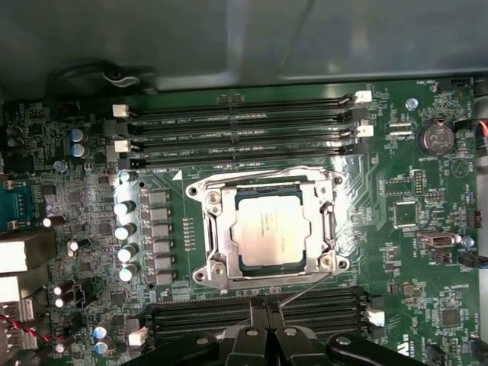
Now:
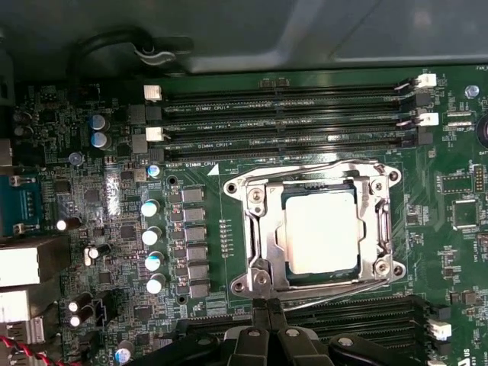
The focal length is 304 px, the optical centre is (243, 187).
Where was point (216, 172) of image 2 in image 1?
[180, 177]
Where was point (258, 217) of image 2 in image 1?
[215, 216]
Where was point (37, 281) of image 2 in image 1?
[25, 269]
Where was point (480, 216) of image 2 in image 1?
[419, 217]
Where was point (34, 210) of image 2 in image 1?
[25, 210]
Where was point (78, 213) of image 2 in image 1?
[63, 212]
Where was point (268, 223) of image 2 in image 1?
[224, 222]
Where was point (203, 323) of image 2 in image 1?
[170, 307]
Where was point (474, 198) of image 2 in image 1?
[414, 200]
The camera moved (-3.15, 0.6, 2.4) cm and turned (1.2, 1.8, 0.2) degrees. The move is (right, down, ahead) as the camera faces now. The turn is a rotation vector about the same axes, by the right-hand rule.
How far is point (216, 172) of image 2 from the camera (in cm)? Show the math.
Match in image 1: (180, 177)
Lens distortion: small
With the camera's turn undone = (180, 177) rotated by (-1.2, -1.8, -0.2) degrees = (170, 184)
Parallax in x = 170 - 216 = -46 px
Pixels from centre = 170 - 243 = -73 px
Depth = (focal length * move right - pixels from centre * move ahead) / parallax = (304 * (-3.15) - (-73) * 2.4) / (-46) = (-957.6 - (-175.2)) / (-46) = -782.4 / (-46) = 17.0 cm
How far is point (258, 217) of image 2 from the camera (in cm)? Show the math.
Match in image 1: (215, 216)
Lens distortion: small
With the camera's turn undone = (215, 216) rotated by (-1.2, -1.8, -0.2) degrees = (205, 223)
Parallax in x = 205 - 258 = -53 px
Pixels from centre = 205 - 243 = -38 px
Depth = (focal length * move right - pixels from centre * move ahead) / parallax = (304 * (-3.15) - (-38) * 2.4) / (-53) = (-957.6 - (-91.2)) / (-53) = -866.4 / (-53) = 16.3 cm
